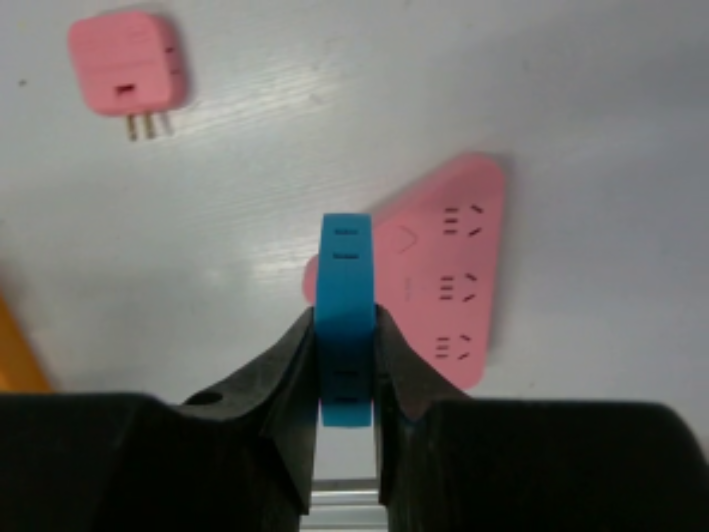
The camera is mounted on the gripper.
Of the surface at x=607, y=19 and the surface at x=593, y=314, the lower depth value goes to the surface at x=607, y=19.
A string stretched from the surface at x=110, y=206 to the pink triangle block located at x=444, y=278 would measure 0.250 m.
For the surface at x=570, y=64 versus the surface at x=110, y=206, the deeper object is the surface at x=110, y=206.
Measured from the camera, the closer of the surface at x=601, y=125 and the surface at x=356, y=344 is the surface at x=356, y=344.
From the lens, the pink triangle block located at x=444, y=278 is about 0.261 m away.
